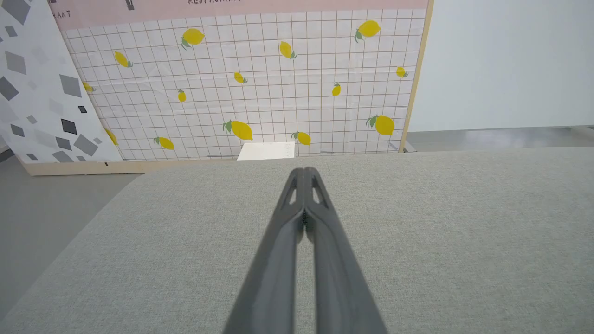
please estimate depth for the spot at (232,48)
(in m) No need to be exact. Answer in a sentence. Measured from the camera, the spot at (232,48) is 0.78 m away.
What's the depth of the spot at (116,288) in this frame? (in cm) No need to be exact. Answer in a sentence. Relative to the camera, the spot at (116,288) sits at a depth of 24 cm.
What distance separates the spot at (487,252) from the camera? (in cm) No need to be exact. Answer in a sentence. The spot at (487,252) lies at roughly 25 cm from the camera.
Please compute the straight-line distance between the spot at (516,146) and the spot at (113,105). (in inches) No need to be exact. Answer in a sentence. Measured point to point, the spot at (516,146) and the spot at (113,105) are 78 in apart.
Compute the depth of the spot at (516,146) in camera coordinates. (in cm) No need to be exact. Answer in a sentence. From where the picture was taken, the spot at (516,146) is about 120 cm away.
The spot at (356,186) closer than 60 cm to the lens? Yes.
